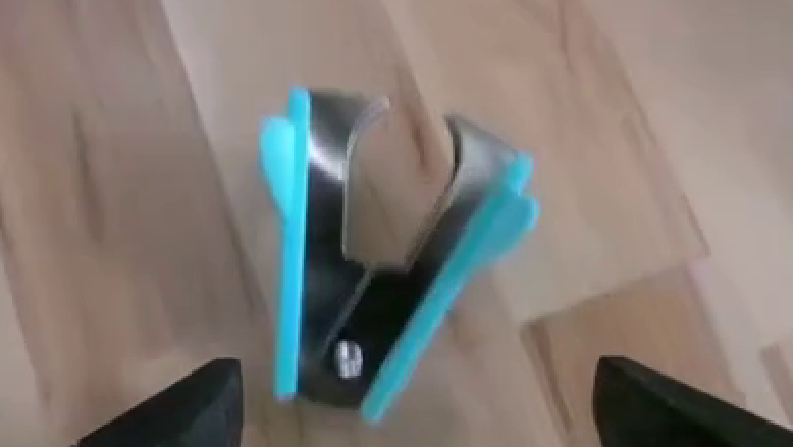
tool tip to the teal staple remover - 1.7 cm
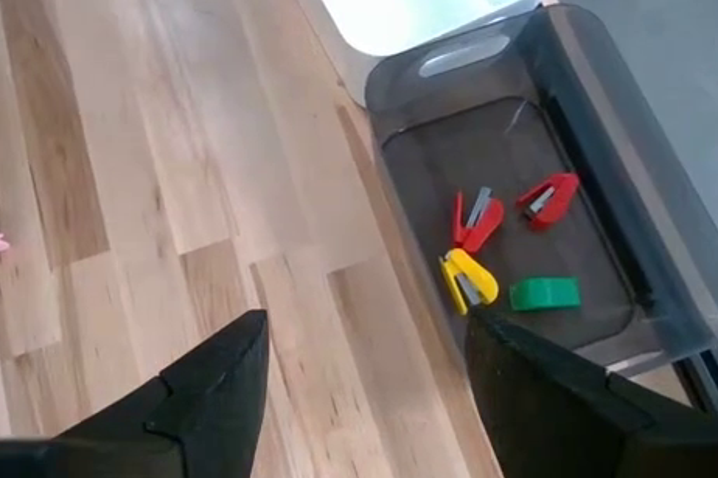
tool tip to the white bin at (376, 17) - 32.1 cm
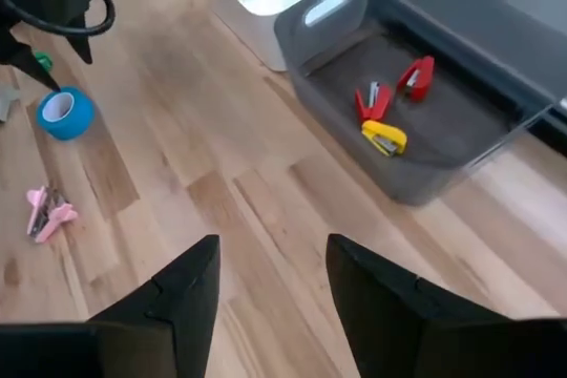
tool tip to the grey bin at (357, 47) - 32.2 cm
